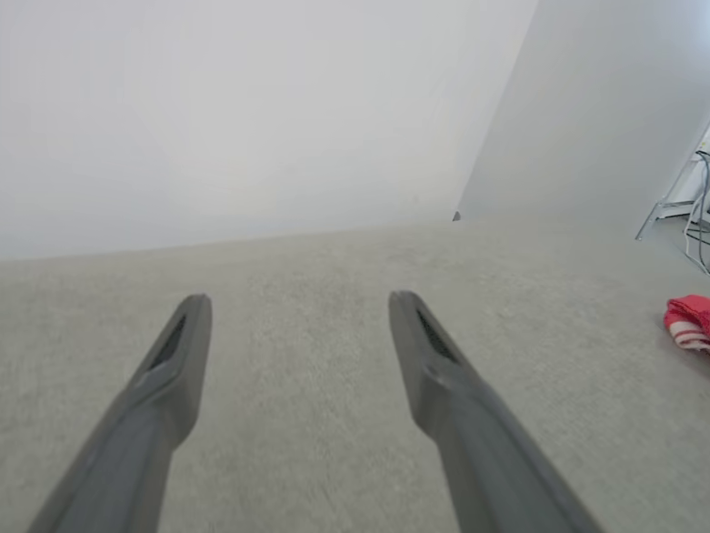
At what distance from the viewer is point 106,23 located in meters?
0.330

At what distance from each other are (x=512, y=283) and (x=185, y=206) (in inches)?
12.93

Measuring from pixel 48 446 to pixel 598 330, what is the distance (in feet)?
1.089

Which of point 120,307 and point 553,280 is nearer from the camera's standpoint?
point 120,307

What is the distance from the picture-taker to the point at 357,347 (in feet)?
0.843

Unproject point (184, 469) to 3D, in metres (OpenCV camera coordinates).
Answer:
(-0.068, 0.081, 0.175)

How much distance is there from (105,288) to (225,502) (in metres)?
0.154

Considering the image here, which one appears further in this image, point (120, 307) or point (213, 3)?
point (213, 3)

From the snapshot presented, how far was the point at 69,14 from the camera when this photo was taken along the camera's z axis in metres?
0.312

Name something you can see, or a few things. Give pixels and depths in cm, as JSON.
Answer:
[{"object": "white wall", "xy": [86, 87], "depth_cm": 34.8}]

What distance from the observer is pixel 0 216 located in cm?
36.1

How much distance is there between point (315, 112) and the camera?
1.620ft

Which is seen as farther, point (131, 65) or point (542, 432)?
point (131, 65)

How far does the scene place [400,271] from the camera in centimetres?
34.1

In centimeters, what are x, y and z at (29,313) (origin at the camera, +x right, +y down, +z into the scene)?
(-17.8, 2.6, 22.6)

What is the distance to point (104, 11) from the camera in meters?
0.324

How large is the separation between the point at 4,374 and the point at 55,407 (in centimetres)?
3.5

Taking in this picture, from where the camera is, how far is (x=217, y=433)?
19.1 cm
